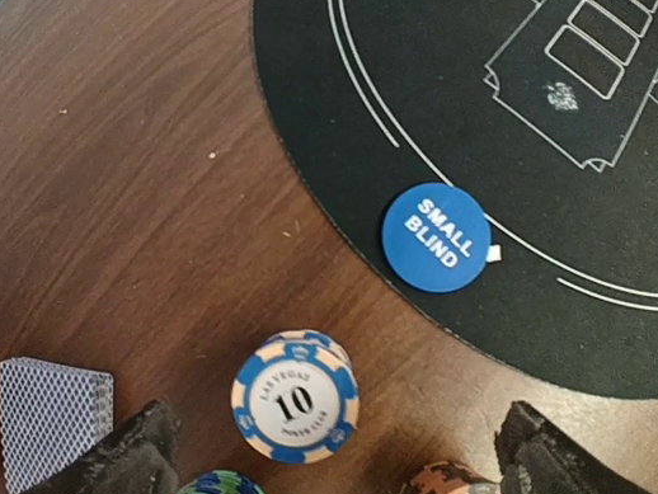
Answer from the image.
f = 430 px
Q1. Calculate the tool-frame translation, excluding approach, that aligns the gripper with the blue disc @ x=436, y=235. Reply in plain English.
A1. In the wrist camera view, aligning the jaws with the blue disc @ x=436, y=235 takes a move of 4.3 centimeters to the right and 0.1 centimeters up.

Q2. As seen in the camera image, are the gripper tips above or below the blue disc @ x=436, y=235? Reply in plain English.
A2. In the camera image, the gripper tips are below the blue disc @ x=436, y=235.

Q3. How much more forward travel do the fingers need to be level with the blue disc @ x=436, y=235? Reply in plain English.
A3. The blue disc @ x=436, y=235 lies ahead of the gripper tips, along the gripper axis, by 9.9 centimeters.

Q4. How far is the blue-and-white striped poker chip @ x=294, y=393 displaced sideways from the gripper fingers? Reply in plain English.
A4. To be in line with the blue-and-white striped poker chip @ x=294, y=393, the fingertips should slide 1.4 centimeters to the left.

